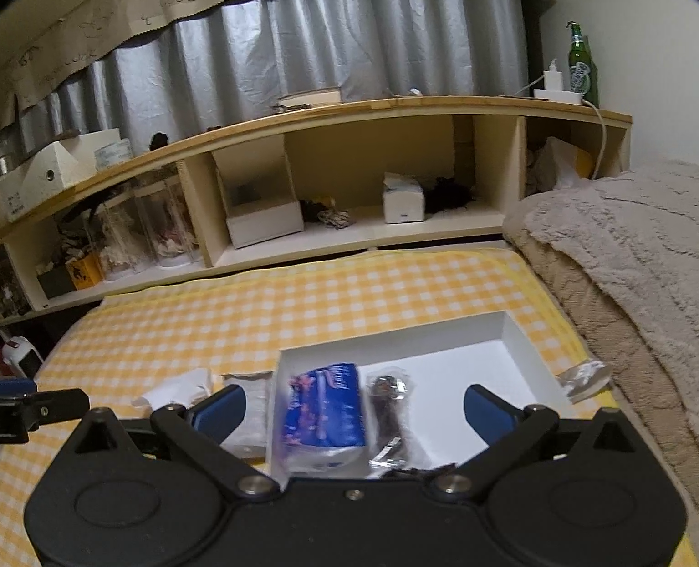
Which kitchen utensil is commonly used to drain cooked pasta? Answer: A colander
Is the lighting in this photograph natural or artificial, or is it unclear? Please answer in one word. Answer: Artificial
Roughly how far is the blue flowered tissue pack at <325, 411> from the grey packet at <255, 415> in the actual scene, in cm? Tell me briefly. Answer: Straight line: 11.3 cm.
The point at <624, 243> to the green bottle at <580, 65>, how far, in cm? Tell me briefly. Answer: Roughly 63.8 cm in a straight line.
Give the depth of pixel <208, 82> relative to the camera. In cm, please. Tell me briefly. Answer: Estimated at 77.1 cm.
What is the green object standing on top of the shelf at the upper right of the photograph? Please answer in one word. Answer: Bottle
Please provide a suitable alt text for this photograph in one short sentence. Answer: A black gripper faces a table where a shallow white box holds packaged items, with a wooden shelf behind.
